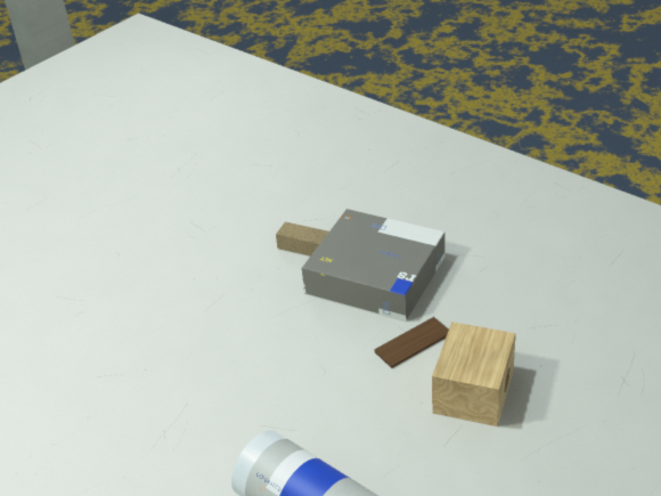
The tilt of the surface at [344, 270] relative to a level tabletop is 0 degrees.
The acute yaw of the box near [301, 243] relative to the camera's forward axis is 63 degrees.
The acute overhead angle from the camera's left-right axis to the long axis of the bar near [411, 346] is 34 degrees.
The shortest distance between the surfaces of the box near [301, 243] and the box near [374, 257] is 0.5 cm.
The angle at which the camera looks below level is 39 degrees.
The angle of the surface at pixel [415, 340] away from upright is 90 degrees.
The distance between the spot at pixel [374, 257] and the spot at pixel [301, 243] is 9.3 cm.
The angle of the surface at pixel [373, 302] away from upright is 0 degrees.
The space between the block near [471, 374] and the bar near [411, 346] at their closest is 2.4 cm.
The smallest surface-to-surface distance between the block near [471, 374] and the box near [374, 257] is 6.5 cm.
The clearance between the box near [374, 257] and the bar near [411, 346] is 1.4 cm.
